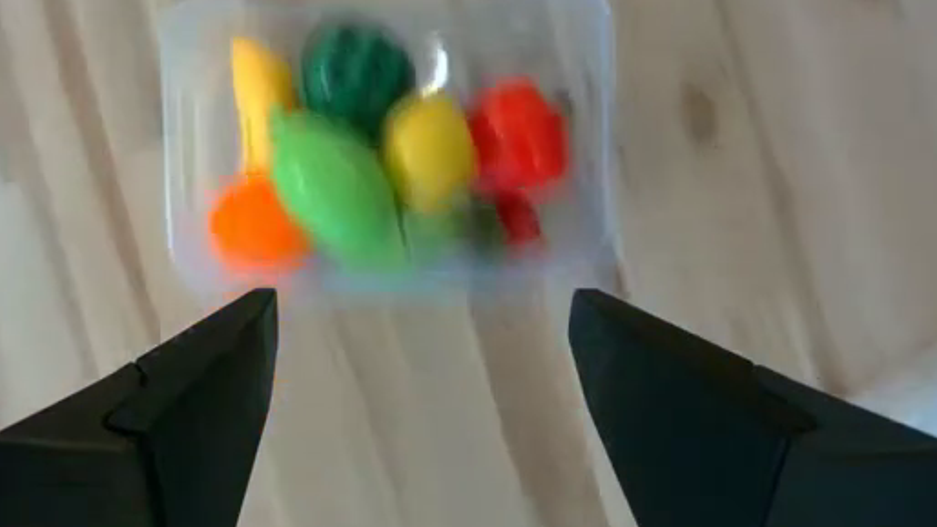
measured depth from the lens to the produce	11 in
